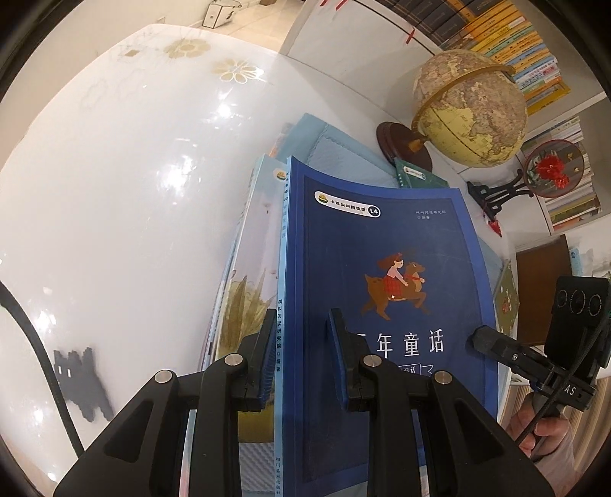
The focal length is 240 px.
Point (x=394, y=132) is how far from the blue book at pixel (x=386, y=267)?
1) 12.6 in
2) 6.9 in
1) 12.6 in

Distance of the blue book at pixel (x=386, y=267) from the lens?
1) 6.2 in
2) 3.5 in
1) 6.2 in

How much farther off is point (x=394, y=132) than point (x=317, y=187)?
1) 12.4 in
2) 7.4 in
2) 7.4 in

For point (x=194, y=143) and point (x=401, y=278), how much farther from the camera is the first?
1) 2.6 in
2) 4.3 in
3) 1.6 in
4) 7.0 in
1) 2.6 in

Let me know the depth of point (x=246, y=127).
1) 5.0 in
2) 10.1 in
2) 10.1 in

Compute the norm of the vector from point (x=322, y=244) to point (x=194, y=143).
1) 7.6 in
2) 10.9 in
1) 7.6 in

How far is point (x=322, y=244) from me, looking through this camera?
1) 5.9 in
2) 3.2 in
1) 5.9 in

